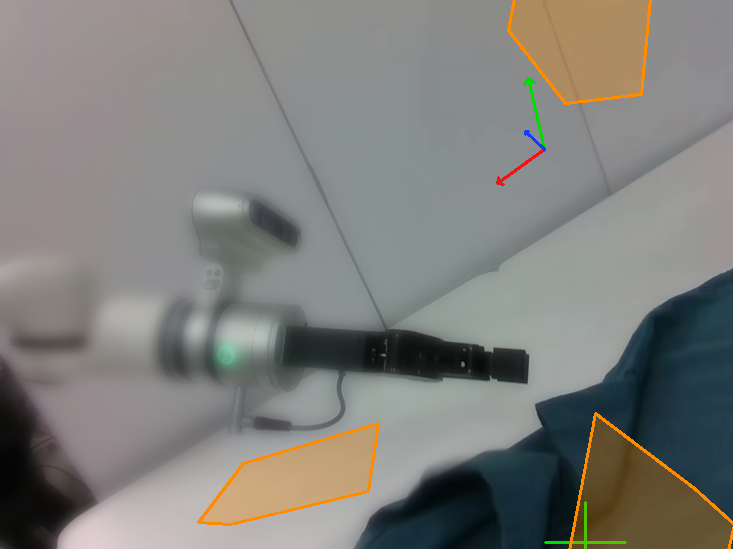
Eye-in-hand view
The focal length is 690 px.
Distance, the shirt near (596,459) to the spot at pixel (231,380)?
236 mm
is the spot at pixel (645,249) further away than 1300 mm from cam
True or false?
false
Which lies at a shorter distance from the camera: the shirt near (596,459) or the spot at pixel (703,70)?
the shirt near (596,459)
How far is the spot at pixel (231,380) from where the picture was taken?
436 mm
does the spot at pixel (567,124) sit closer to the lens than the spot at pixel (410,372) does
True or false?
false
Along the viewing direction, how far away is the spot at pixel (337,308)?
892 mm
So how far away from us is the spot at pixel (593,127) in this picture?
977 mm
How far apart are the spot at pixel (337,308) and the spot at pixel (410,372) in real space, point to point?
475 mm
